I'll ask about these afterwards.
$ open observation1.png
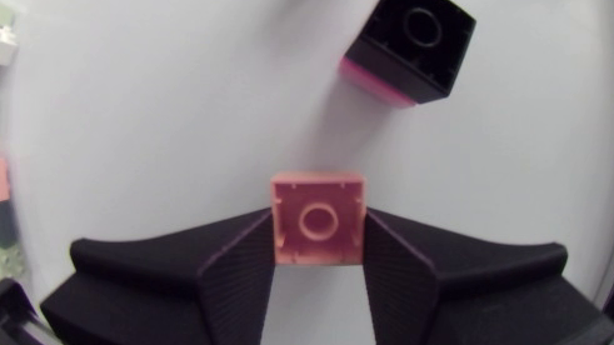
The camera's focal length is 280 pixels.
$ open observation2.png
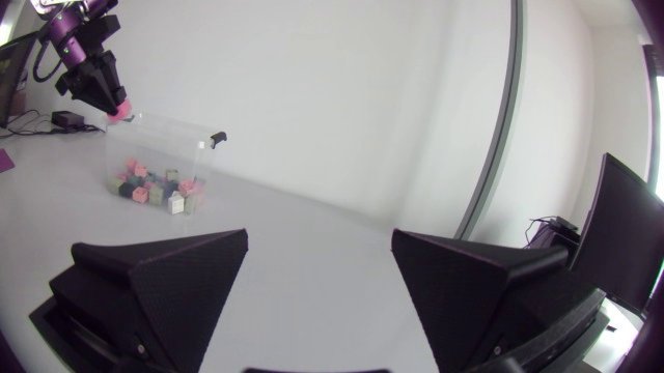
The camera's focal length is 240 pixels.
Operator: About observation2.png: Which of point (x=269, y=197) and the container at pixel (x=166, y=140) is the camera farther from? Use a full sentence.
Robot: Depth comparison of point (x=269, y=197) and the container at pixel (x=166, y=140): the farther is point (x=269, y=197).
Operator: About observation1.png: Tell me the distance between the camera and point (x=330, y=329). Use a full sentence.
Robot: Point (x=330, y=329) is at a depth of 13.3 cm.
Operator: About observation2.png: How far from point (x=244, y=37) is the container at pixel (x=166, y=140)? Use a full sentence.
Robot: distance from the container at pixel (x=166, y=140) to point (x=244, y=37) is roughly 53.5 cm
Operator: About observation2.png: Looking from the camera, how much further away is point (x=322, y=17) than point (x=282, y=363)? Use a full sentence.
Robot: Subtracting the depth of point (x=282, y=363) from that of point (x=322, y=17) gives 47.3 cm.
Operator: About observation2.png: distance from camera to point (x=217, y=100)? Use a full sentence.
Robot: Along the camera's viewing axis, point (x=217, y=100) is 74.3 cm out.
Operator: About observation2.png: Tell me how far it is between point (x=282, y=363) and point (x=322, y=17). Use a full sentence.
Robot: The actual distance between point (x=282, y=363) and point (x=322, y=17) is close to 90.6 cm.
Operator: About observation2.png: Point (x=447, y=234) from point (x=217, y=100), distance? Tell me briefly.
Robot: Straight-line distance, point (x=447, y=234) to point (x=217, y=100): 106.4 cm.
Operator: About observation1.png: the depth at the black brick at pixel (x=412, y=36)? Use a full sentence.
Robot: The depth of the black brick at pixel (x=412, y=36) is 7.1 cm.
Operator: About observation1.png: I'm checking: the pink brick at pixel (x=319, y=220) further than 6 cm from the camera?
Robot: Yes.
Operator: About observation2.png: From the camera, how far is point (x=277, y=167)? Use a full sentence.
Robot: The distance from the camera to point (x=277, y=167) comes out to 81.0 cm.
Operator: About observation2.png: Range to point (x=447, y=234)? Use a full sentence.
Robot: Judging by eye, point (x=447, y=234) is 90.5 cm from the camera.
